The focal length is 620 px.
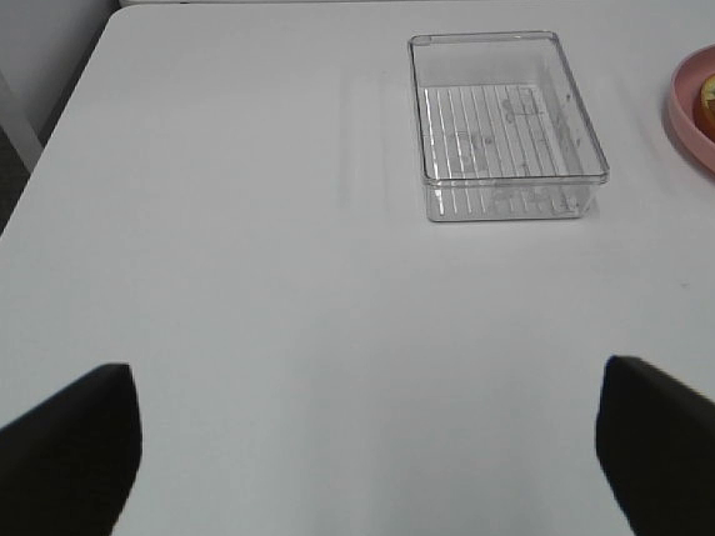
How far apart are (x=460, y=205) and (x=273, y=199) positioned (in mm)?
149

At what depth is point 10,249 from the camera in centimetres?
46.6

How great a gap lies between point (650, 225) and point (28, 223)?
0.476 meters

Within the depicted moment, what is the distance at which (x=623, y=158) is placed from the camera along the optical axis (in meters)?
0.515

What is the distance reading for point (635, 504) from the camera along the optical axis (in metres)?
0.109

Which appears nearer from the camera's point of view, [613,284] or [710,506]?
[710,506]

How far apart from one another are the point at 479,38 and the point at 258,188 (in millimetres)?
242

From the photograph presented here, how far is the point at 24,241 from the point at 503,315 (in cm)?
35.6

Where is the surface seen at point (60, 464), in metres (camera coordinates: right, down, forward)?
(-0.044, 0.029, 0.094)

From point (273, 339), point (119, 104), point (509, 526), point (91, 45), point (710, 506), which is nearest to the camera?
point (710, 506)

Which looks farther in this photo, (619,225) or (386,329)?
(619,225)

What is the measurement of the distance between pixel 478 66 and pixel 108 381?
1.737 feet

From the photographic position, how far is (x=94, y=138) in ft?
1.783

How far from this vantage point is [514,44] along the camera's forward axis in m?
0.553

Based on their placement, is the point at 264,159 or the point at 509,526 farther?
the point at 264,159

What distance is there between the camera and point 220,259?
456 millimetres

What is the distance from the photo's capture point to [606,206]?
48.1cm

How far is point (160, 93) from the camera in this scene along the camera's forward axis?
581mm

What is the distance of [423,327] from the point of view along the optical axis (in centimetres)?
41.5

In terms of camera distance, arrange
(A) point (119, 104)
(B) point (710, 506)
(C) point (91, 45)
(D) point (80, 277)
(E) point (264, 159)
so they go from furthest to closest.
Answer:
(C) point (91, 45), (A) point (119, 104), (E) point (264, 159), (D) point (80, 277), (B) point (710, 506)

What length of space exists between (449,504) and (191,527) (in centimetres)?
13.9

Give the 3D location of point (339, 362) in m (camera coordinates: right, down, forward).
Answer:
(-0.012, 0.061, 0.400)

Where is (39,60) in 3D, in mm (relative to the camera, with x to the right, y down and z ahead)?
(-305, -199, 595)
